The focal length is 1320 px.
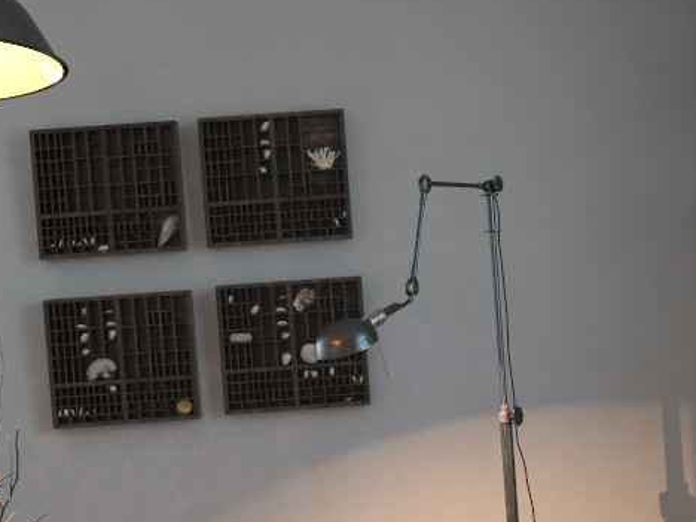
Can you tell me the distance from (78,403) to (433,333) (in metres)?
1.16

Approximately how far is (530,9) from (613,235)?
78cm

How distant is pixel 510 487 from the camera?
3.44m

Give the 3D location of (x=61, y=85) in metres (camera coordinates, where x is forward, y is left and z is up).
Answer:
(4.38, 0.93, 0.56)

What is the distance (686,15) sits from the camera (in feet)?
14.2

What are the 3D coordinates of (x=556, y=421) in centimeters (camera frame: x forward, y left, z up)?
(423, -68, -52)

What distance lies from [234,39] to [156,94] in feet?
1.01

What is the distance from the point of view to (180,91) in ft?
14.3

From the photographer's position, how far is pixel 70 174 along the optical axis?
4.30 m

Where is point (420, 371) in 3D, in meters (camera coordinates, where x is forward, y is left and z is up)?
(4.26, -0.23, -0.36)

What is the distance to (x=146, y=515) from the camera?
14.0 ft

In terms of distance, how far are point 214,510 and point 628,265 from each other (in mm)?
1561

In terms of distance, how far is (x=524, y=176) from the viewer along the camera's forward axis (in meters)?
4.31

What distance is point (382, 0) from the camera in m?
4.37

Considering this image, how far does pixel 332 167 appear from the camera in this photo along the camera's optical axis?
4.31 metres

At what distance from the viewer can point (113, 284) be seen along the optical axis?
432 centimetres

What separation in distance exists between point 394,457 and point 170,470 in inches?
28.7

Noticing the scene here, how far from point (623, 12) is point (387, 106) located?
0.83 meters
